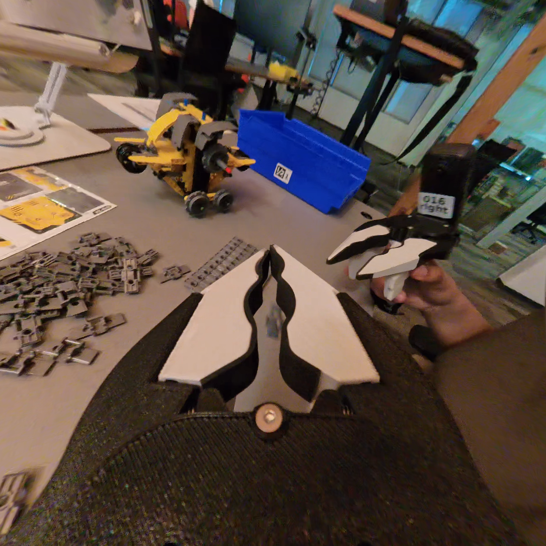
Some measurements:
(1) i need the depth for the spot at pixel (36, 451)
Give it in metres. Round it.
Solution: 0.14
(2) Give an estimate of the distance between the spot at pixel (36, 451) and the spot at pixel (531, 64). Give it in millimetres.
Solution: 3166
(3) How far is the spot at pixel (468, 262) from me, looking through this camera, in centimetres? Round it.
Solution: 273
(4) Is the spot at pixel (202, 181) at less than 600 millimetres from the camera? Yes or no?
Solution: yes
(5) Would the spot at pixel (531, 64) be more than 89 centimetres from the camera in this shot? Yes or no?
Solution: yes
